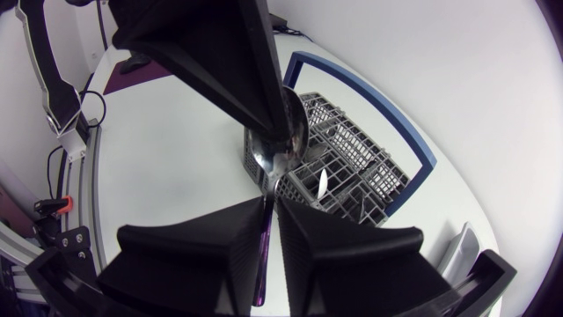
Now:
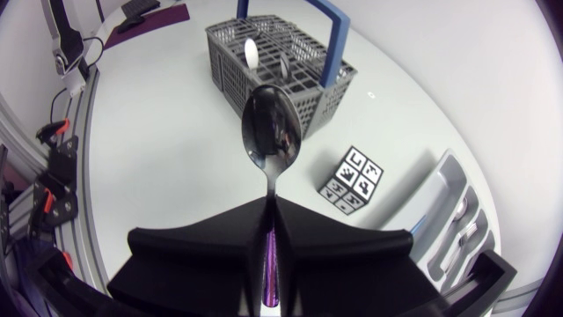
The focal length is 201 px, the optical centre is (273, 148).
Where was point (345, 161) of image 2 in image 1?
hidden
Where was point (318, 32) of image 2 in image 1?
[343, 91]
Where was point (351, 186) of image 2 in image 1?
hidden
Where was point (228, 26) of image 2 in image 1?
hidden
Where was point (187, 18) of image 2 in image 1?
hidden
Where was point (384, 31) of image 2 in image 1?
[406, 88]
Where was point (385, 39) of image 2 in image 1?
[407, 96]
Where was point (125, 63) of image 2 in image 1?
[131, 121]
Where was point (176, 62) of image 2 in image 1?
[194, 131]
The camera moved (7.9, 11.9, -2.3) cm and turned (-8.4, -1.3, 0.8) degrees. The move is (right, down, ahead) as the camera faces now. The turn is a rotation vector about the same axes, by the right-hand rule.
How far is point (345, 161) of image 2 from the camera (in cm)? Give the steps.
Match in image 1: hidden, so can't triangulate
Depth by eye ≈ 24.6 cm
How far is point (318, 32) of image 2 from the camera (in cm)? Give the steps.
Match in image 1: (343, 91)
Lens distortion: too large to triangulate
Depth by eye ≈ 56.9 cm
